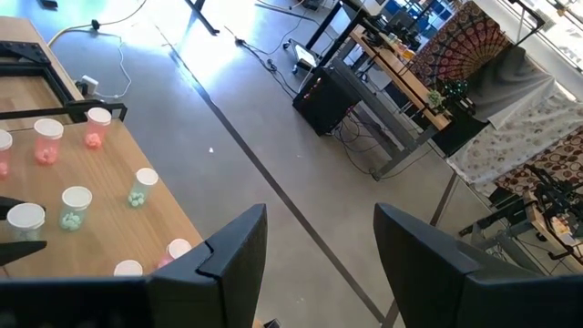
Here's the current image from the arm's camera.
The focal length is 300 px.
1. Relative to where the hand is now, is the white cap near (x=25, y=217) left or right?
Left
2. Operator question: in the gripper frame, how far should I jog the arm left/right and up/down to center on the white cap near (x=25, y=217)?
26.3 cm left; 8.5 cm down
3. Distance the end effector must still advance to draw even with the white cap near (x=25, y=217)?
Roughly 14.0 cm
